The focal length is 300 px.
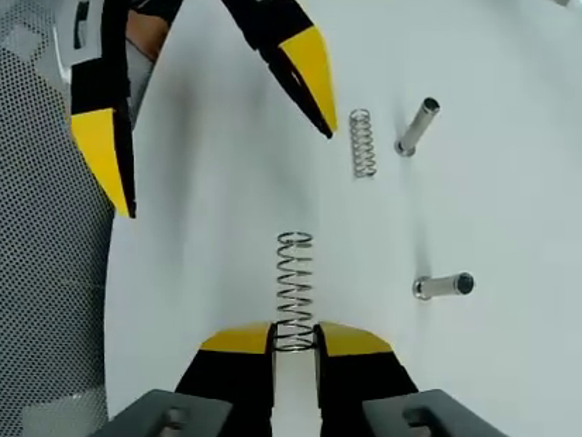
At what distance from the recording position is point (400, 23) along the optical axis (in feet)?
0.890

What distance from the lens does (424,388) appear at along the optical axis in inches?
6.60

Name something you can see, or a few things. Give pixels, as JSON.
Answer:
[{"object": "spring", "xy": [296, 274]}]

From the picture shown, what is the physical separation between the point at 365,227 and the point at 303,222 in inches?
1.71

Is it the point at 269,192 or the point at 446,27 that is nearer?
the point at 269,192

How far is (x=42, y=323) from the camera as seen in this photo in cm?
15.9

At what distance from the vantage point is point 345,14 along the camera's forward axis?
274 mm

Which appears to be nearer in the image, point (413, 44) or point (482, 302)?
point (482, 302)

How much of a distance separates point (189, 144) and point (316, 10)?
213mm

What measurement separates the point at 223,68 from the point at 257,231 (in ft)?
0.531

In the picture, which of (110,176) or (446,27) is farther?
(446,27)

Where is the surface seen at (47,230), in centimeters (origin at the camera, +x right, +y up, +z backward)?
(-18.9, -1.2, -17.4)

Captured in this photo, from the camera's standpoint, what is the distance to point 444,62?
0.830 ft

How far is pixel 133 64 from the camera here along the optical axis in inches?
9.27

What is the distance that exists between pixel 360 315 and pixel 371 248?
4.6 centimetres

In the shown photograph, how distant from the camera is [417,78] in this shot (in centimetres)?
24.5

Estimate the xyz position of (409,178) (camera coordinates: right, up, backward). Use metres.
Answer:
(0.091, 0.030, -0.214)

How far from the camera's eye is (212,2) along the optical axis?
288 millimetres
